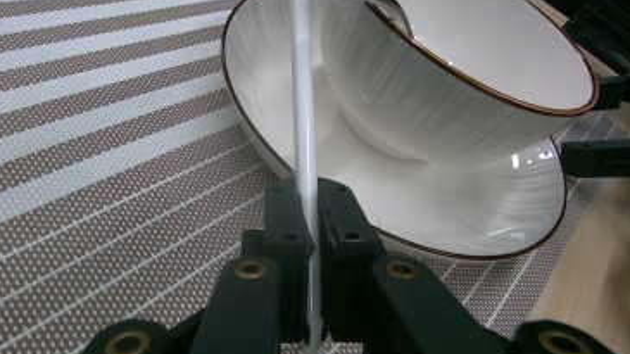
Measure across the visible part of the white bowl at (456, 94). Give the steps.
Real size ≈ 11.0 cm
Edges: (327, 71), (591, 71)
Apparent size = 591 - 327 = 264 px
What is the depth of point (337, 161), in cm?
18.0
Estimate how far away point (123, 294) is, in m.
0.122
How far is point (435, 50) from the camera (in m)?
0.200
